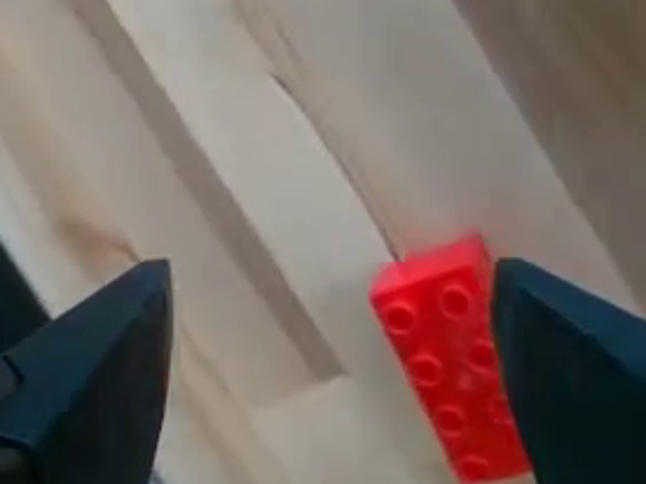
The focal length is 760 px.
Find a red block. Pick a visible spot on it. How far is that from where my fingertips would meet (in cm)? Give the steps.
Where the fingertips would meet: pixel (342, 291), depth: about 10.9 cm
Red block: pixel (455, 356), depth: about 20.3 cm
Forward = object depth - fingertip depth = 20.3 - 10.9 = 9.4 cm
Right of the fingertips: about 3.9 cm
Down from the fingertips: about 3.3 cm
Straight-line distance = sqrt(forward^2 + right^2 + down^2) = sqrt(9.4^2 + 3.9^2 + 3.3^2) = 10.7 cm
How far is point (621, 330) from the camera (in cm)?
8.1
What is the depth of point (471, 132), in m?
0.205
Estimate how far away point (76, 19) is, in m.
0.241
